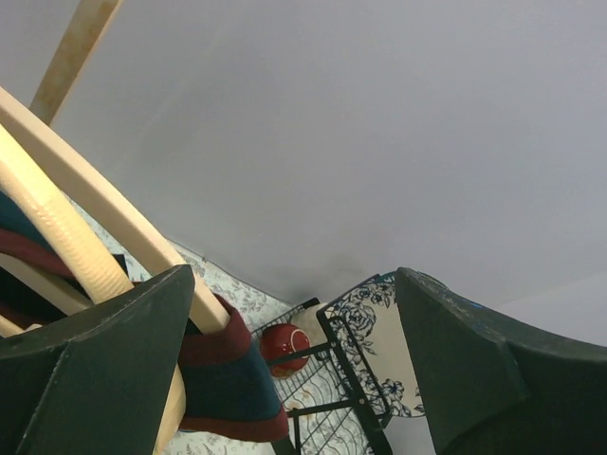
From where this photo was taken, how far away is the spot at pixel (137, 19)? It's about 17.7 in away.
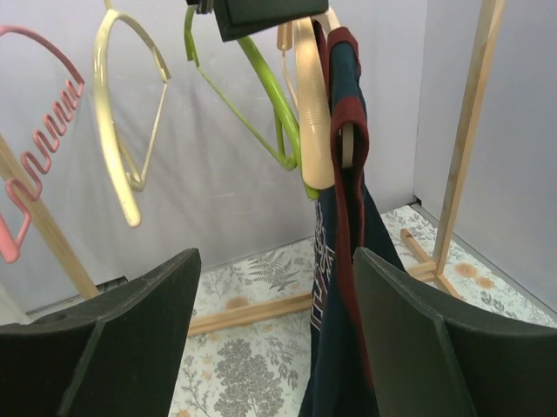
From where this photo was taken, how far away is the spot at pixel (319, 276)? It's about 17.3 in away.
